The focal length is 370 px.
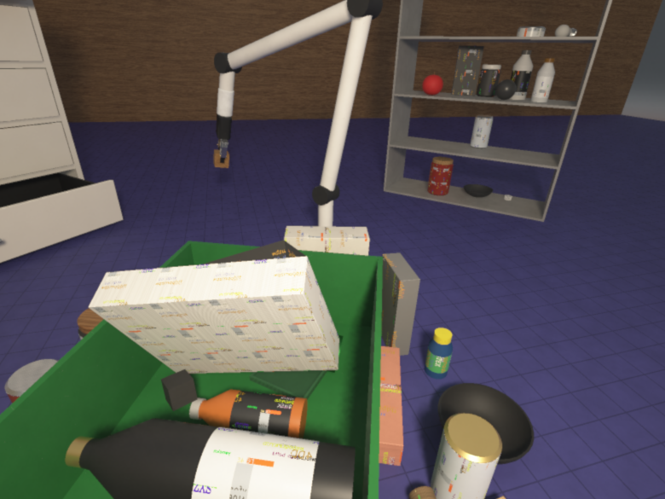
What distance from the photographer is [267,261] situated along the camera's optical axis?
43.3cm

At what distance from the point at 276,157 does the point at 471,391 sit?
5.835 ft

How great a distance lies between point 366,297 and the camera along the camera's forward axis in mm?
770

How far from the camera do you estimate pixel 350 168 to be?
1.957 metres

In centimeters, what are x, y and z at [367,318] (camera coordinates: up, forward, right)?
(-14.7, 79.5, 7.4)

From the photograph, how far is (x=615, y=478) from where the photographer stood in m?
0.523

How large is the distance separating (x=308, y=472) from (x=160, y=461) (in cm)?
14.9

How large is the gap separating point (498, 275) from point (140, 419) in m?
0.886

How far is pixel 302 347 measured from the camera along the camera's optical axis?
499 millimetres

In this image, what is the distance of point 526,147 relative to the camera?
2.540m

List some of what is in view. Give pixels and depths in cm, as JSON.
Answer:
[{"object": "bottle", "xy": [253, 413], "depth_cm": 53.0}, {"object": "can", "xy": [465, 461], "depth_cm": 42.1}, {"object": "box", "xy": [224, 316], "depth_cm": 44.1}]

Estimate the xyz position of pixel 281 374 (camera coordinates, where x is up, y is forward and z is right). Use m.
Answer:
(-0.225, 0.671, -0.091)

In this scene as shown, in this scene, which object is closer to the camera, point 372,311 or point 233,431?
point 233,431

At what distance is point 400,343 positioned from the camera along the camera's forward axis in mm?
715

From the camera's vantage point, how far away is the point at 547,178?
1.878m

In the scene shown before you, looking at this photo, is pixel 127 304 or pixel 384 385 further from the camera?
pixel 384 385

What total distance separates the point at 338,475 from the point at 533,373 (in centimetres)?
49.5

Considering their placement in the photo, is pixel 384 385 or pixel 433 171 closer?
pixel 384 385
